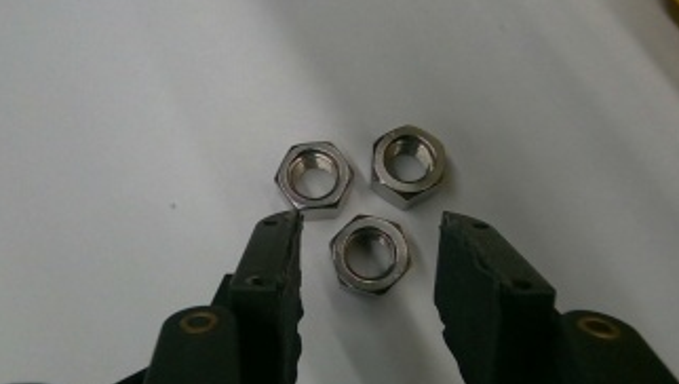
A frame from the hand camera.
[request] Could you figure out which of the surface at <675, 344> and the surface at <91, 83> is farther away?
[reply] The surface at <91, 83>.
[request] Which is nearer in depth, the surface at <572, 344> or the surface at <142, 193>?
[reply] The surface at <572, 344>.
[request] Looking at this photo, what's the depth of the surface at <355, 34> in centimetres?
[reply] ~16.3cm.
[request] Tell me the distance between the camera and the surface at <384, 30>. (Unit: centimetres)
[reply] ~16.3cm.
